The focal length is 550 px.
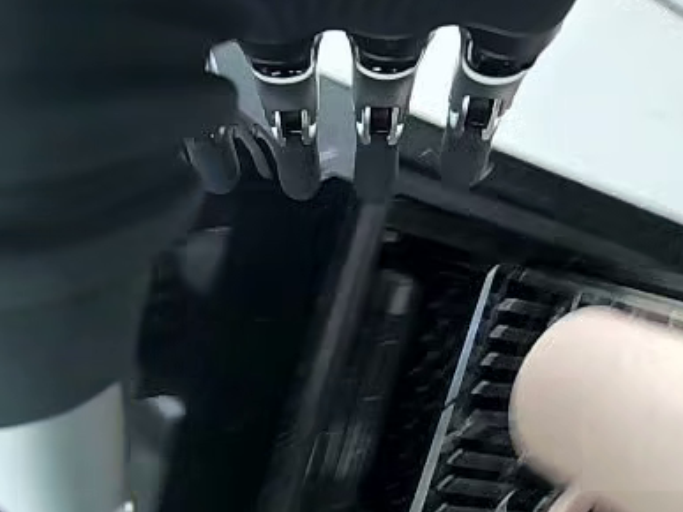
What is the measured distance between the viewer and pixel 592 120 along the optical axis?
264mm

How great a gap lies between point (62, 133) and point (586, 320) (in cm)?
23.5

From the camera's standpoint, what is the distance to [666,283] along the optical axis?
0.952 feet

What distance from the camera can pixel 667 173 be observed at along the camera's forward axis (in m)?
0.29

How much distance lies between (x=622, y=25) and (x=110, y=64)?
10.52 inches

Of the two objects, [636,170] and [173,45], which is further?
[636,170]

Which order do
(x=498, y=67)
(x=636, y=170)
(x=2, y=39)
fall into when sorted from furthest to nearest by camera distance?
(x=636, y=170)
(x=498, y=67)
(x=2, y=39)

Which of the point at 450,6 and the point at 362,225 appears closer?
the point at 450,6

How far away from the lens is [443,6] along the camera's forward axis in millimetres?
80

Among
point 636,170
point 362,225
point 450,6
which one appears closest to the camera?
point 450,6

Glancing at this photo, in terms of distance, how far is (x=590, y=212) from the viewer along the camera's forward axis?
27.9cm

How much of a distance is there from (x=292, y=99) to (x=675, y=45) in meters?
0.22

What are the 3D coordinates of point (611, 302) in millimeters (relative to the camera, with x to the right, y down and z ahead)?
(137, 24, 287)

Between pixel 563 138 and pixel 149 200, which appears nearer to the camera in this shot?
pixel 149 200

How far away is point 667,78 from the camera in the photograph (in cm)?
27.3

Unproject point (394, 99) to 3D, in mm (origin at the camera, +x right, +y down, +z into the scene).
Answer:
(14, -41, 149)

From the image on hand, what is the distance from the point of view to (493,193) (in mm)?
257

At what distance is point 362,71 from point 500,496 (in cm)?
28.6

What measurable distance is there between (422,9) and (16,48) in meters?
0.06

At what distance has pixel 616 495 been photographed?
0.655ft

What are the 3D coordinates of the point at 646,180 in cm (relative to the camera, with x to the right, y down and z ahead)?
(15.2, -3.7, 28.5)

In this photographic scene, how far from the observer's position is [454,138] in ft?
0.53

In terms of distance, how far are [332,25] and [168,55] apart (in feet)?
0.11
